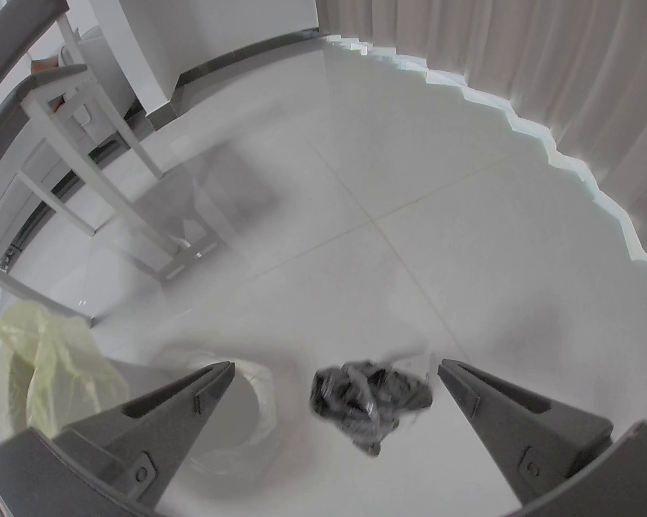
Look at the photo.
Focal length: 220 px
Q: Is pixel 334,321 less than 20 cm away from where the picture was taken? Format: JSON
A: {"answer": false}
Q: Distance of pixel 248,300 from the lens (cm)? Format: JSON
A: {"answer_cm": 38}
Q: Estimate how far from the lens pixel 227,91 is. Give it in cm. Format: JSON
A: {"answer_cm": 92}
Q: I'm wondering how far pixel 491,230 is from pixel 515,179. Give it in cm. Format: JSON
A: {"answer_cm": 21}
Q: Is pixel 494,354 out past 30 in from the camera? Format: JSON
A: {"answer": false}
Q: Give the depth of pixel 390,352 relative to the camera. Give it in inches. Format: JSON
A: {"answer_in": 12}
